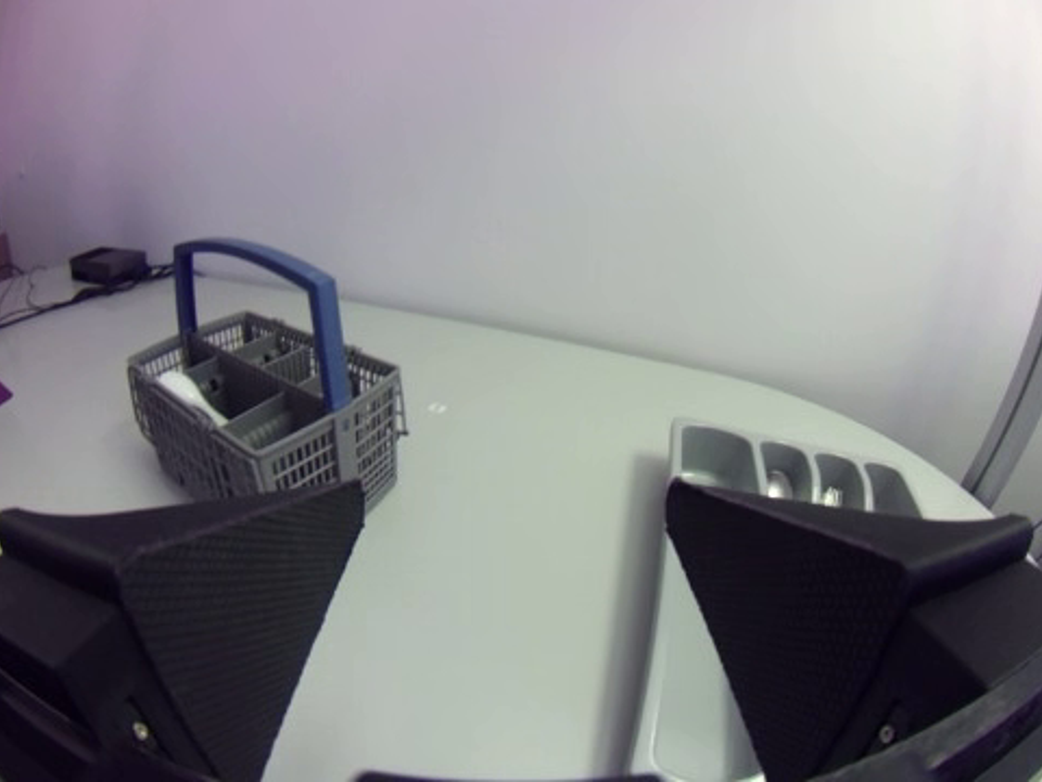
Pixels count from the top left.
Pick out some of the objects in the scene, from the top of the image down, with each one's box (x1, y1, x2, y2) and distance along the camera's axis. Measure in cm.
gray cutlery basket: [128, 241, 406, 508]; 34.0 cm
white plastic utensil: [158, 369, 228, 426]; 33.3 cm
gray cutlery tray: [669, 419, 920, 517]; 47.6 cm

